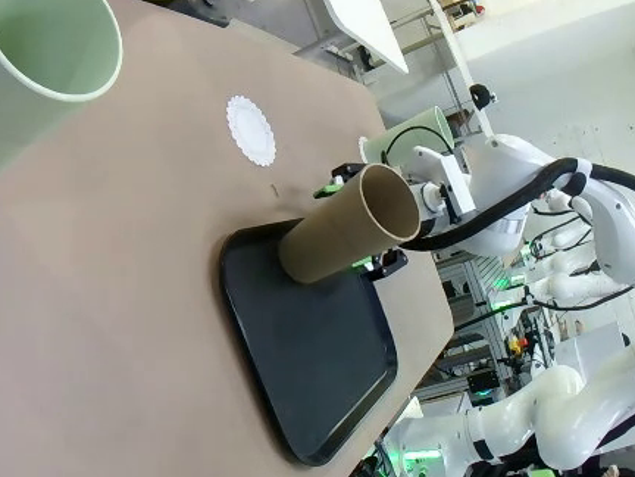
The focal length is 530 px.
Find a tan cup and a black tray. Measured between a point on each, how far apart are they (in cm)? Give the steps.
Tan cup: at (369, 200), depth ~ 59.7 cm
Black tray: at (318, 340), depth ~ 64.1 cm
Gap in the image plane ~ 17.4 cm
Depth gap = 64.1 - 59.7 = 4.4 cm
Total distance = sqrt(gap in the image plane**2 + depth gap**2) = sqrt(17.4**2 + 4.4**2) = 17.9 cm
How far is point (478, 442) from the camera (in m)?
1.045
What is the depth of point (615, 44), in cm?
408.5
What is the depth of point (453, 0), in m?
3.945
